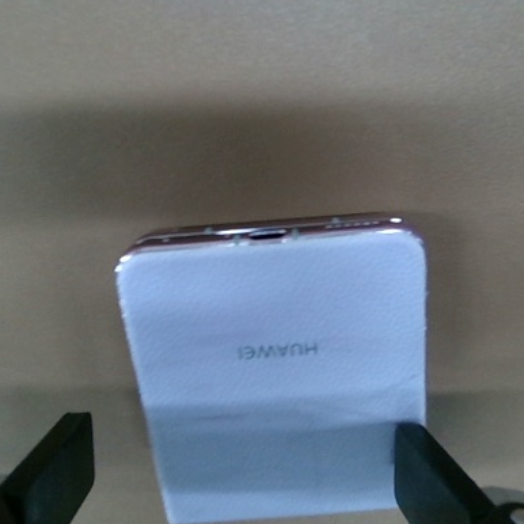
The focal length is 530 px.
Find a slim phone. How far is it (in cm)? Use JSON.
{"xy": [274, 331], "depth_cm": 12.7}
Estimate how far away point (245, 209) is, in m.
0.134
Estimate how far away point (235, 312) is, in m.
0.126
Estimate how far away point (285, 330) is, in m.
0.127
